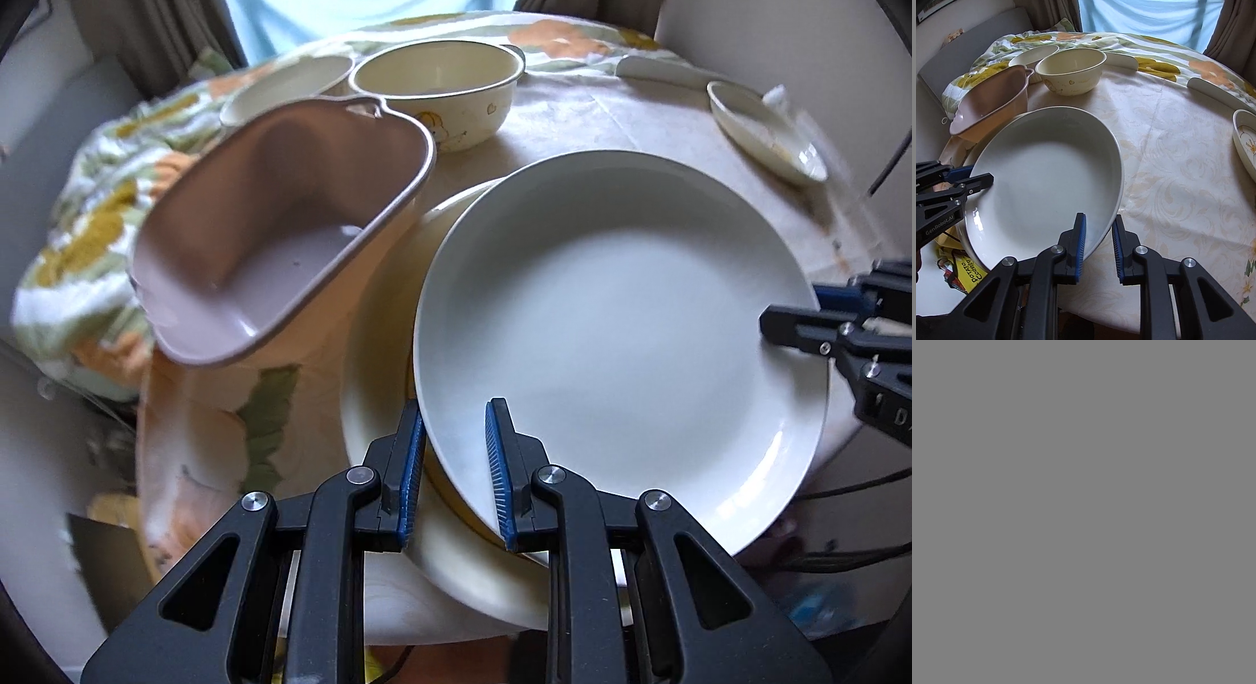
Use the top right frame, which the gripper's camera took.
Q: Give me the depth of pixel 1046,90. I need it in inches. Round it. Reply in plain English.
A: The estimated depth of pixel 1046,90 from the camera is 11 inches.
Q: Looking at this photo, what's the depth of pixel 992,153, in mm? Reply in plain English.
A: In this image, the depth of pixel 992,153 is roughly 176 millimetres.
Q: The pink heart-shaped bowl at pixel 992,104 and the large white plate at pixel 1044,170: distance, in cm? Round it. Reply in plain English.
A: A string stretched from the pink heart-shaped bowl at pixel 992,104 to the large white plate at pixel 1044,170 would measure 24 centimetres.
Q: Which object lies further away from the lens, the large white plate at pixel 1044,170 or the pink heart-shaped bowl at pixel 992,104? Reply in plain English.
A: Of the large white plate at pixel 1044,170 and the pink heart-shaped bowl at pixel 992,104, the camera is farther from the pink heart-shaped bowl.
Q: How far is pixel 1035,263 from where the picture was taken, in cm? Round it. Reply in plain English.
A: The z-distance from the camera to pixel 1035,263 is 6 centimetres.
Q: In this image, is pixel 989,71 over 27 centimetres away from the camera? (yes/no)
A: Yes
